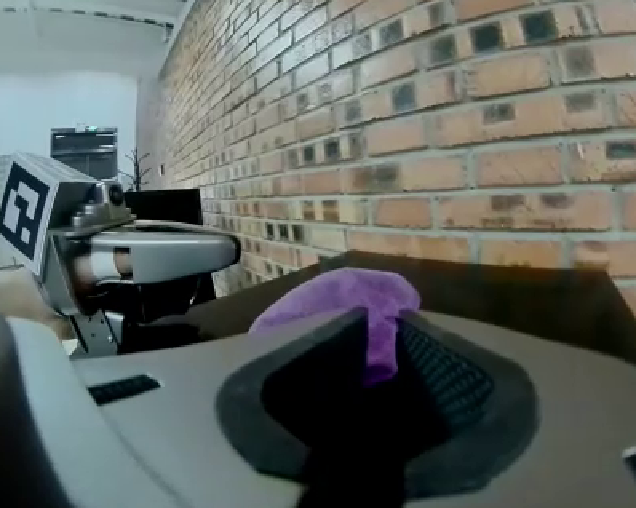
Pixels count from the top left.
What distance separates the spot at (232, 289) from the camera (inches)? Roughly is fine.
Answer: 43 in
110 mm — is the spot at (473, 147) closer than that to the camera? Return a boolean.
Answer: False
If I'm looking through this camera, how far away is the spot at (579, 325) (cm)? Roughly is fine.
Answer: 13 cm
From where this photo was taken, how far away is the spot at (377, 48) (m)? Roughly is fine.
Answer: 0.30 m
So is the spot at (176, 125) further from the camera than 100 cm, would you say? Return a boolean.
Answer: True
